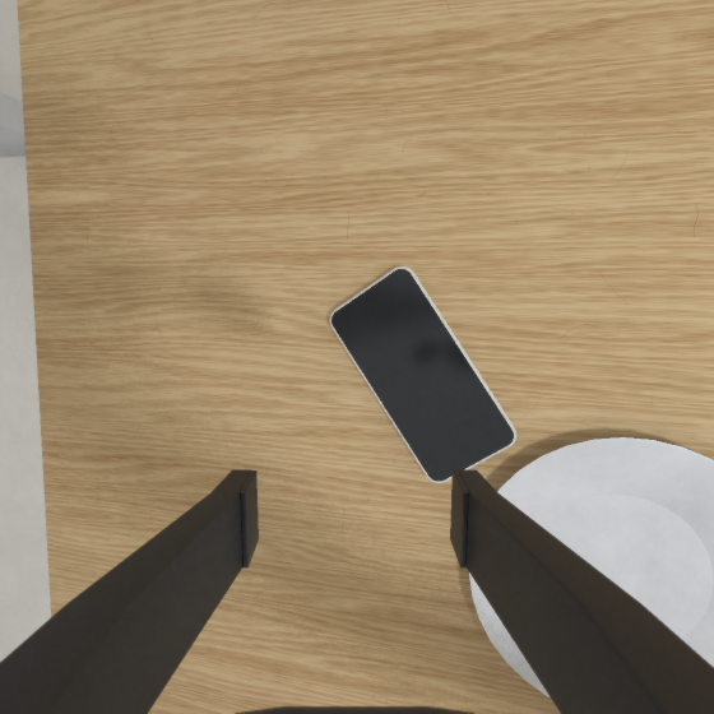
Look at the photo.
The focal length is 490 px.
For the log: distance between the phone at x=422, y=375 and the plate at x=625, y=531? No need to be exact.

0.18 m

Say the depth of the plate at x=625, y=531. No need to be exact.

0.36 m

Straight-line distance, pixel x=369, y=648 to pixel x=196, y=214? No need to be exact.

0.39 m

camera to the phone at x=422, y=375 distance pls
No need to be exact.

0.37 m

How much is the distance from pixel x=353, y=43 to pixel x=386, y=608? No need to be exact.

0.45 m

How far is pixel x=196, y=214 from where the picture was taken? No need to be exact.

0.41 m

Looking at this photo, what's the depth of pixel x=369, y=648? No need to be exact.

0.42 m

